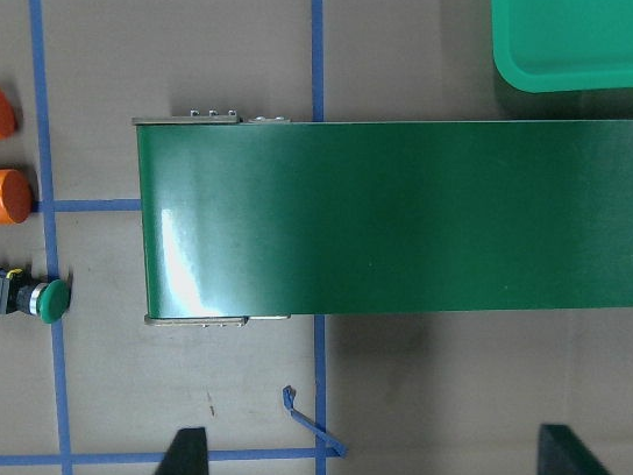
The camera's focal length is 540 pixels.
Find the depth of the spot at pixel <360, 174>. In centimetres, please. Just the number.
41.3
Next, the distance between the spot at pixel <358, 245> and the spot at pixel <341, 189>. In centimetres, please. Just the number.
4.5
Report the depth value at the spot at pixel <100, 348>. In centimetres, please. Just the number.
50.2
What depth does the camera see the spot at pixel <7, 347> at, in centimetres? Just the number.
50.1
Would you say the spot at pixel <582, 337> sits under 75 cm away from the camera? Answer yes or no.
Yes.
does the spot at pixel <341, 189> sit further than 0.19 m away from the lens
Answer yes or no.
Yes.
